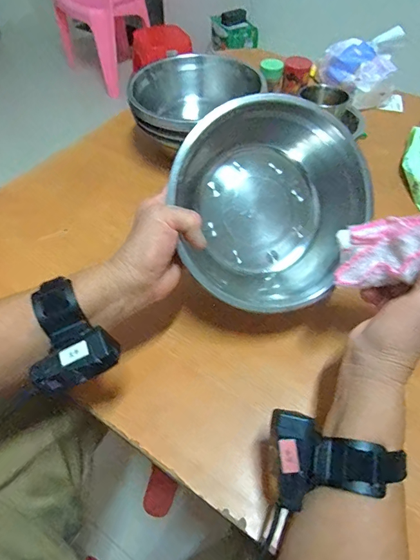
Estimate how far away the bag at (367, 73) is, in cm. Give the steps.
Opposite edges: (317, 68), (397, 69)
Physical size ≈ 15.4 cm
Size in pixels = √((397 − 317)² + (69 − 68)²) = 80 px
Focal length ≈ 380 px
Depth = focal length × physical size ÷ size in pixels = 380 × 15.4 ÷ 80 = 73.2 cm
